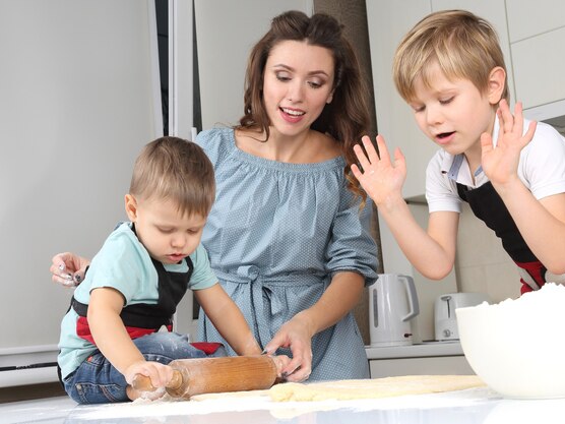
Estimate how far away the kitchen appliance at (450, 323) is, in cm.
285.0
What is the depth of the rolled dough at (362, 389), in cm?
81.0
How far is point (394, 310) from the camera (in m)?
2.744
